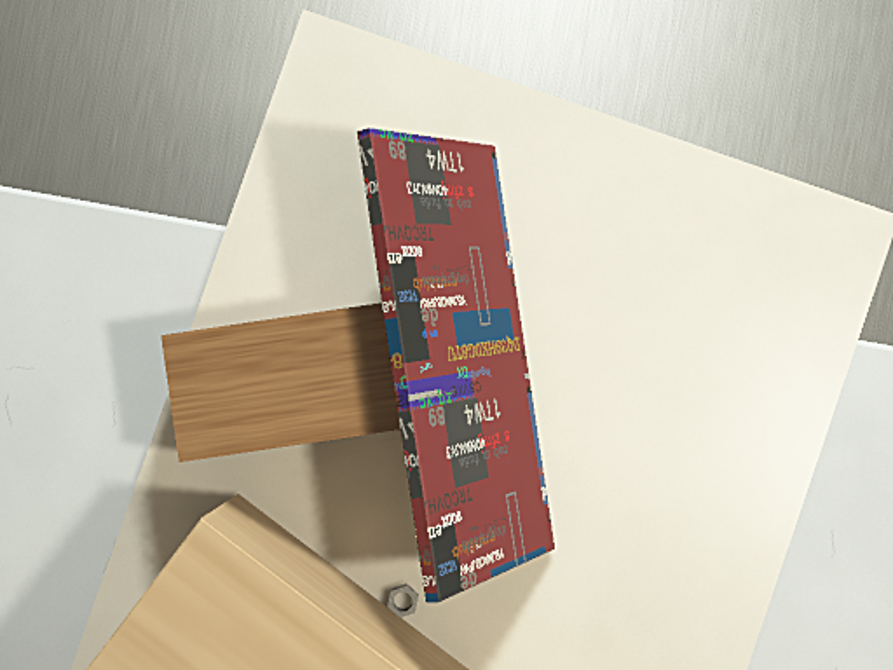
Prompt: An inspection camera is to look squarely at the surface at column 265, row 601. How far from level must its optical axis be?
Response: 90°

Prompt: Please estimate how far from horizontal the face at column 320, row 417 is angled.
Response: 0°

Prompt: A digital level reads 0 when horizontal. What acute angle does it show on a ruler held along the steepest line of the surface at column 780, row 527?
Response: 0°

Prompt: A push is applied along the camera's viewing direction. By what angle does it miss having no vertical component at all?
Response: 89°

